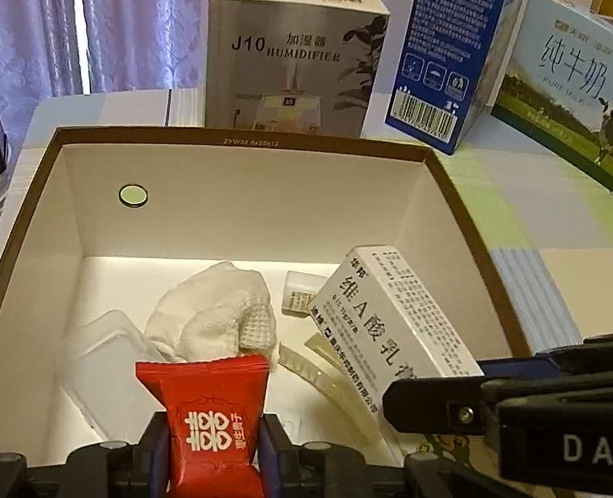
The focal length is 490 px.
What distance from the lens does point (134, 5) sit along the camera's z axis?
3.863 ft

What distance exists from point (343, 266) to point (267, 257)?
0.607 ft

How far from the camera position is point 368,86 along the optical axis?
1.215 feet

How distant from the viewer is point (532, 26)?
543mm

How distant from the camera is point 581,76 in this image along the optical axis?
535 millimetres

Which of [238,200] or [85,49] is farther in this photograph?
[85,49]

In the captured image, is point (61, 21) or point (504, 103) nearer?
point (504, 103)

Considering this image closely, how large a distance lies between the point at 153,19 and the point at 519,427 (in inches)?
54.92

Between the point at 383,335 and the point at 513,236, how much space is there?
34.1 cm

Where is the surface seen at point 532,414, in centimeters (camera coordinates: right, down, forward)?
(5.0, 3.3, 9.3)

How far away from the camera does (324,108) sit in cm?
37.7

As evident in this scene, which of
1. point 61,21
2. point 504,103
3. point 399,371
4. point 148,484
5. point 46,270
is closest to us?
point 148,484

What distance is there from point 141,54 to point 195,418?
1.374 metres

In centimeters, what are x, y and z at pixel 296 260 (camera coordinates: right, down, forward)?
(-0.8, 0.9, 37.5)

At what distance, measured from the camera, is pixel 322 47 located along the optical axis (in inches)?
13.35

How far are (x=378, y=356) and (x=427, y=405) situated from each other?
0.033 meters

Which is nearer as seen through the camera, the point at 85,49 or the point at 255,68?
the point at 255,68

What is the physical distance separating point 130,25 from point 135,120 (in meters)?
0.928

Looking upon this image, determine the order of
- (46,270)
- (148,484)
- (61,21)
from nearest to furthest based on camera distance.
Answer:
1. (148,484)
2. (46,270)
3. (61,21)

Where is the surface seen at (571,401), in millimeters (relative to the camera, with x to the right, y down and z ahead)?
(59, 30, 92)

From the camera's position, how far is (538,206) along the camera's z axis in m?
0.510

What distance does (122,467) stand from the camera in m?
0.096

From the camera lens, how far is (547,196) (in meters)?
0.530
